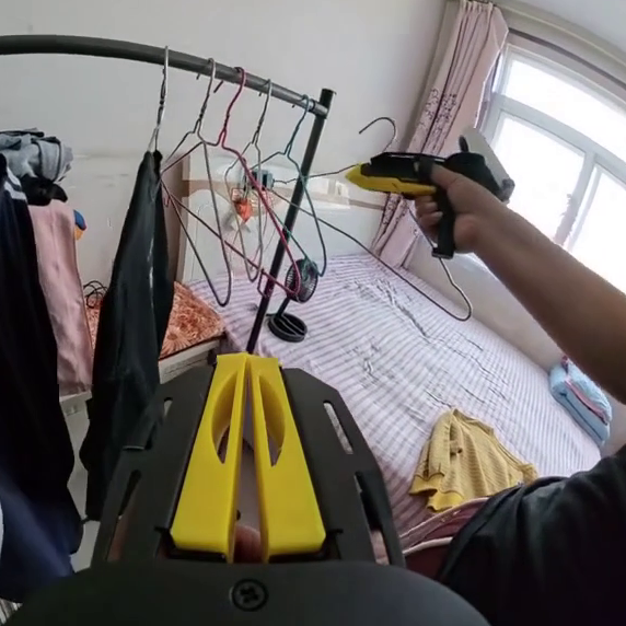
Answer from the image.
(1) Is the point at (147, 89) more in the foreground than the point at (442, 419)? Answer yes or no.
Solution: yes
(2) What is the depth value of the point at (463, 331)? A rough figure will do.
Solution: about 76in
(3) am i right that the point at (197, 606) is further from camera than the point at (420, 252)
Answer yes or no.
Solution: no
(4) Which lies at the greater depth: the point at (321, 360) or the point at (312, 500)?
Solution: the point at (321, 360)
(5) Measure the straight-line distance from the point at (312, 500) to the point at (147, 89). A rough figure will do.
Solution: about 45in
